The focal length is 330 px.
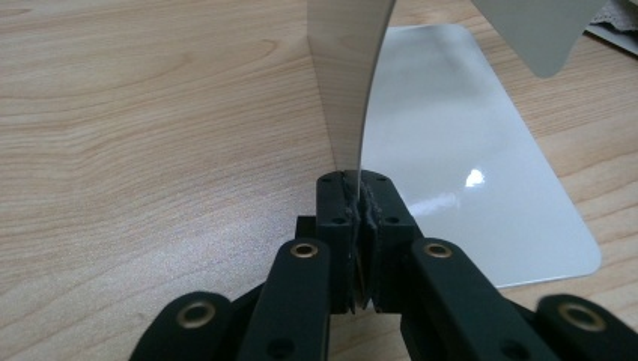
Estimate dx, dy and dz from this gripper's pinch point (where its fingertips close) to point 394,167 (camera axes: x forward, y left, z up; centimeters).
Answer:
(1.4, -1.9, 1.2)

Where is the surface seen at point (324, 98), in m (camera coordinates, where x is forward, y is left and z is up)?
(0.136, -0.003, 0.034)

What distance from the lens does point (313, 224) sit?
8.5 cm

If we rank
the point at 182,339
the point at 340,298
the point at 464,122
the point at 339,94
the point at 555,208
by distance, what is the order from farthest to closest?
the point at 464,122 > the point at 555,208 > the point at 339,94 > the point at 340,298 > the point at 182,339

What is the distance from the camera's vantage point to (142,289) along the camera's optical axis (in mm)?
99

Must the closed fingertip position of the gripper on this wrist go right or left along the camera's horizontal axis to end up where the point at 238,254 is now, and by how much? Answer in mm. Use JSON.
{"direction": "left", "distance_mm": 36}

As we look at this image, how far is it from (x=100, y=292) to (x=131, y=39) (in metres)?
0.124

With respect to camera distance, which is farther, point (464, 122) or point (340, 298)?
point (464, 122)

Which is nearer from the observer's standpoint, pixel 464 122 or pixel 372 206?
pixel 372 206

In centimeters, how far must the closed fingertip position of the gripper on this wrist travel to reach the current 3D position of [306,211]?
1.6

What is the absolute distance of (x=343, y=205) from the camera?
8.3 cm

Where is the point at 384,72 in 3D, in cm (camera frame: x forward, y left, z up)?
(15.5, -3.2, 5.1)

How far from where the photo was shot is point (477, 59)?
0.537ft

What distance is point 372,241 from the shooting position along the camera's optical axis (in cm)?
7.6

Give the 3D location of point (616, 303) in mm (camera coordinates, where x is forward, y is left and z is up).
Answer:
(103, -95, -39)

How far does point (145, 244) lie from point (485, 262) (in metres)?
0.112

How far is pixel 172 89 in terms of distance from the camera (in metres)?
0.143

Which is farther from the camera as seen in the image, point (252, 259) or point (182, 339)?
point (252, 259)

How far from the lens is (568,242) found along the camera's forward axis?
0.113m

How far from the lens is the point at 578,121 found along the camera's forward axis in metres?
0.145

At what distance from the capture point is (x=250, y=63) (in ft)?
0.507

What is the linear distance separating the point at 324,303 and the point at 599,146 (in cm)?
14.9

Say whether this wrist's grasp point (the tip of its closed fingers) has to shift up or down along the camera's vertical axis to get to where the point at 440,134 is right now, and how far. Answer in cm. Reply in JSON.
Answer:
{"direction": "up", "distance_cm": 2.6}

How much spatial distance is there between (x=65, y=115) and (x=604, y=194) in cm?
21.7

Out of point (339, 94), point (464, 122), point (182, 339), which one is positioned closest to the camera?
point (182, 339)

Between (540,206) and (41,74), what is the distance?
0.215m

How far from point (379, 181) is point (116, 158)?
3.89 inches
